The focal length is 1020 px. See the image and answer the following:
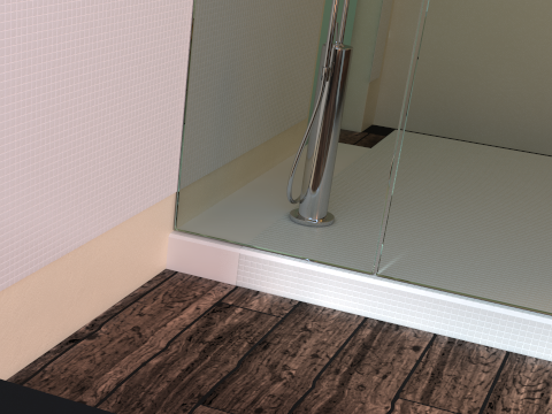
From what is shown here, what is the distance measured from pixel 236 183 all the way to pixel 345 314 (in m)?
0.52

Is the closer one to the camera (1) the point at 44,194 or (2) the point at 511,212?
(1) the point at 44,194

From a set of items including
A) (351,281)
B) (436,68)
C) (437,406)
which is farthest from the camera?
(351,281)

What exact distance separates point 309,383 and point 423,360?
0.38 metres

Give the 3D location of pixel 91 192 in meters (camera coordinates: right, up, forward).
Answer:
(-0.49, 0.04, 2.68)

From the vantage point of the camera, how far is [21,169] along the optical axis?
7.64 ft

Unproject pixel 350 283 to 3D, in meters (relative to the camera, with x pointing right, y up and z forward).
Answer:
(0.22, -0.23, 3.08)

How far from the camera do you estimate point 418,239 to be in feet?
9.79

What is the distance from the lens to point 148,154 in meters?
2.96

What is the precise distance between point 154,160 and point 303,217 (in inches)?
18.8

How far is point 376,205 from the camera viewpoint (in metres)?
3.00

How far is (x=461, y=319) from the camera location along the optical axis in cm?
299

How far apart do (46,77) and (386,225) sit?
44.5 inches

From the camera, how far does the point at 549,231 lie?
2.84 meters

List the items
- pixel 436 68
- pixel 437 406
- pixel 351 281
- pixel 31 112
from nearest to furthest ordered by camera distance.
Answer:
1. pixel 31 112
2. pixel 437 406
3. pixel 436 68
4. pixel 351 281

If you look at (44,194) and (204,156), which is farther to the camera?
(204,156)

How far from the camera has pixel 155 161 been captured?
302cm

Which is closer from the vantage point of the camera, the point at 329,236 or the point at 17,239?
the point at 17,239

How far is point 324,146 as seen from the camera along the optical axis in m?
3.00

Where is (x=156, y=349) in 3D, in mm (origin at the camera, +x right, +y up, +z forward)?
(-325, -387, 2747)

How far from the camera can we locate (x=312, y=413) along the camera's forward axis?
251 cm

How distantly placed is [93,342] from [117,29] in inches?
32.9

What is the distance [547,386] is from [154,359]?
1066 millimetres
